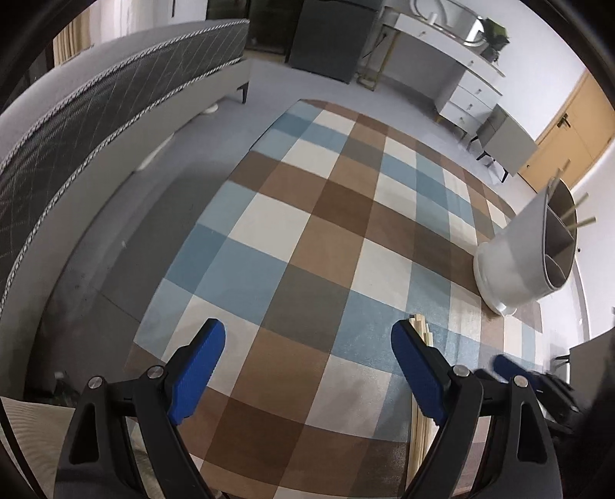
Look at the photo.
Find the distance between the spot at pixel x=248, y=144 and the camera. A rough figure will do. Approximately 79 cm.
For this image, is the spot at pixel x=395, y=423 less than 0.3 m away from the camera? Yes
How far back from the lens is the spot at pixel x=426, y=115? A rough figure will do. The camera is 142 cm from the spot at pixel x=426, y=115.
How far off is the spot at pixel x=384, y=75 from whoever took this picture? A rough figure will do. 153 cm, roughly.
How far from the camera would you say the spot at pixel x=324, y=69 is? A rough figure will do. Roughly 126 cm.
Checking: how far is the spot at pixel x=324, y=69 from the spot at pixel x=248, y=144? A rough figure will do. Somewhere around 109 cm.
